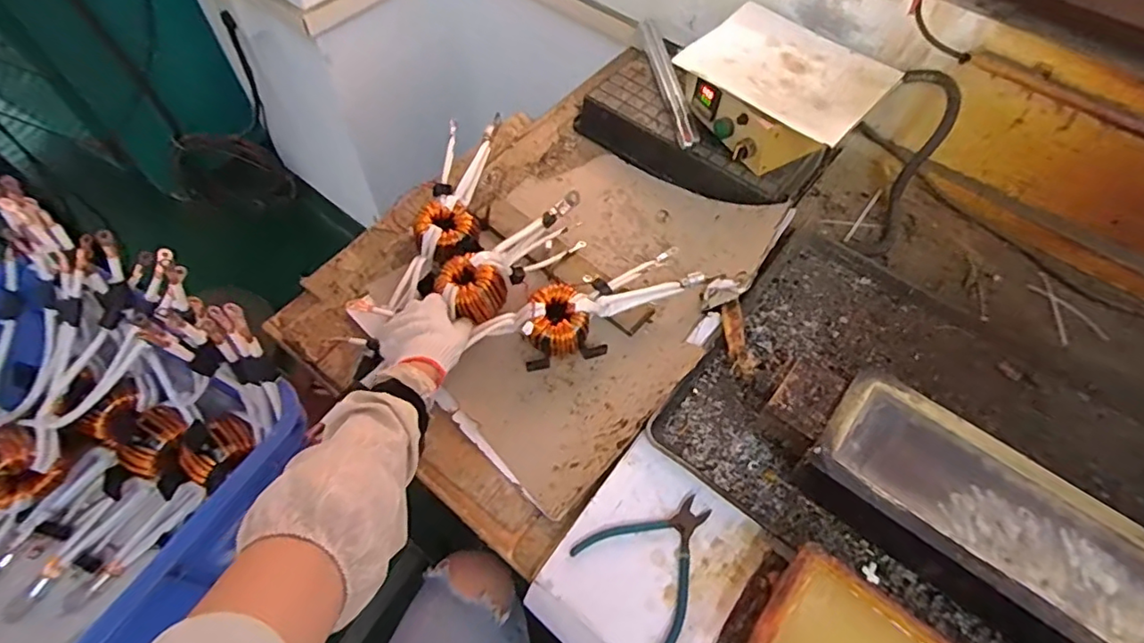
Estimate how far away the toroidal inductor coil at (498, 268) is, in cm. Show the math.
Edge pixels: (433, 283), (580, 202)
Real size ≈ 22.6 cm
Apparent size = √((580 − 433)² + (283 − 202)²) = 168 px
Focal length ≈ 570 px
Depth = focal length × real size ÷ apparent size = 570 × 22.6 ÷ 168 = 76.7 cm
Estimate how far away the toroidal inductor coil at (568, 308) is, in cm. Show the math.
Edge pixels: (469, 346), (706, 276)
Real size ≈ 31.4 cm
Apparent size = √((706 − 469)² + (346 − 276)²) = 247 px
Depth = focal length × real size ÷ apparent size = 570 × 31.4 ÷ 247 = 72.5 cm
